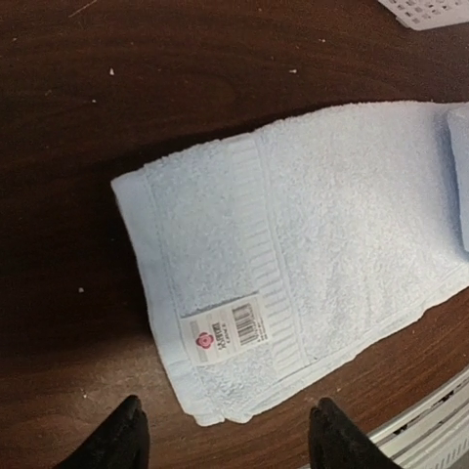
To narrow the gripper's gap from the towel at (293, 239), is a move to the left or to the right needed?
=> right
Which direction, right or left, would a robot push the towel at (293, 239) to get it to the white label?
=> left
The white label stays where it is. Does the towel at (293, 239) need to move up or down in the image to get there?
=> down
